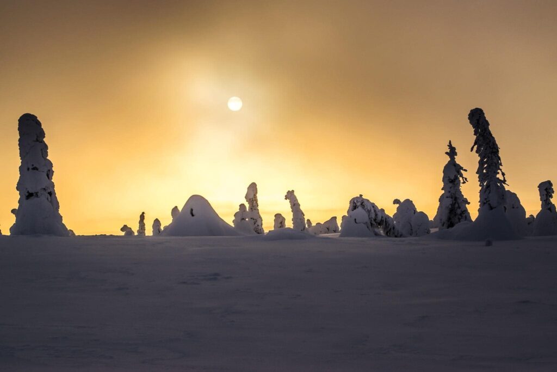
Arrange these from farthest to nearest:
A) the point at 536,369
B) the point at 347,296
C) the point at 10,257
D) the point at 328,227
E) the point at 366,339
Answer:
the point at 328,227, the point at 10,257, the point at 347,296, the point at 366,339, the point at 536,369

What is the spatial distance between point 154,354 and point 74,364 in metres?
0.88

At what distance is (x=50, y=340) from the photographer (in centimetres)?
557

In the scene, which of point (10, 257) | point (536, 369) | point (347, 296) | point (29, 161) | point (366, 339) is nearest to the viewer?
point (536, 369)

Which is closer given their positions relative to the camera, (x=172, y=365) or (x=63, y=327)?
(x=172, y=365)

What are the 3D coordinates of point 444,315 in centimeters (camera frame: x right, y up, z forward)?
(276, -214, 696)

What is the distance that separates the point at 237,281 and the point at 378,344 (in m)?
4.84

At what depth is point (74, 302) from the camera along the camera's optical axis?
25.2 ft

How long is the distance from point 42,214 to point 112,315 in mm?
18096

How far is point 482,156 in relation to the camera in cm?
2773

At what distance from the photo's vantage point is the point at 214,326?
6.49 meters

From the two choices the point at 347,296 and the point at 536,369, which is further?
the point at 347,296

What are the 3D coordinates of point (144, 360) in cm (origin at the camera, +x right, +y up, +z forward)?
(-154, -201, 483)

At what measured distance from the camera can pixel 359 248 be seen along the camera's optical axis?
57.5 feet

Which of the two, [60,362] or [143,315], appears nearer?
[60,362]

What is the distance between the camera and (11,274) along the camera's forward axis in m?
9.88

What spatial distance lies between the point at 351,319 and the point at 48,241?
14.8 meters

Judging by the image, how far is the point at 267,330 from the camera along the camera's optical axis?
20.5ft

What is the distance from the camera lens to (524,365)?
4578mm

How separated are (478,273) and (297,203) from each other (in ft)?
170

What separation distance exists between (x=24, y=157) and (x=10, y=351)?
21.0 meters

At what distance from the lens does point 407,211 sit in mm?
42375

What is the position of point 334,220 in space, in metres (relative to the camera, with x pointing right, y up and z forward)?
(9.46, -5.76, 70.38)
